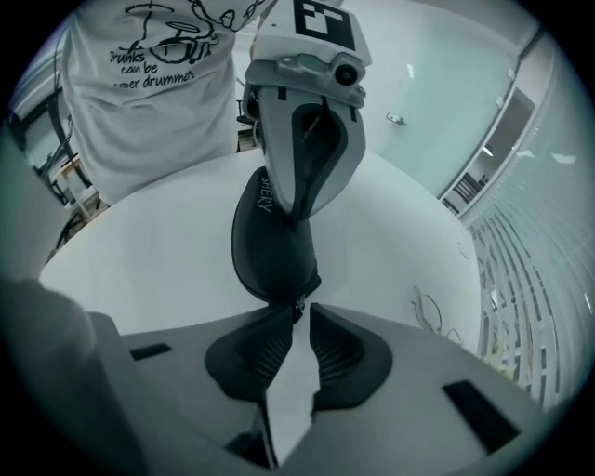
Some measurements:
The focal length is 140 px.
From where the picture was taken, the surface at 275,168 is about 0.091 m away.
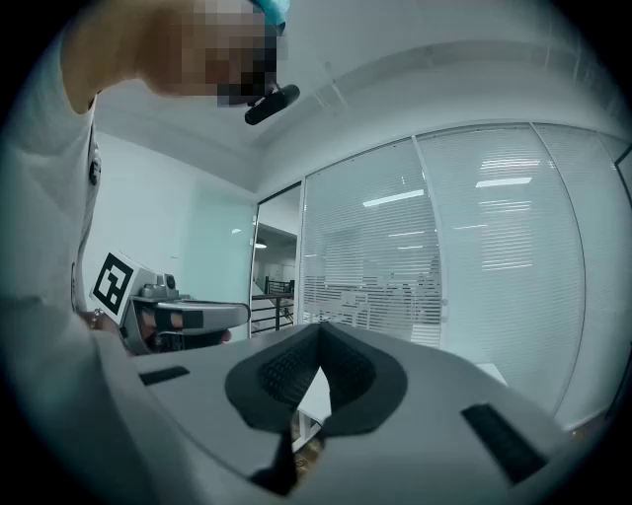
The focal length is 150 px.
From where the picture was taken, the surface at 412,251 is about 0.822 m away.
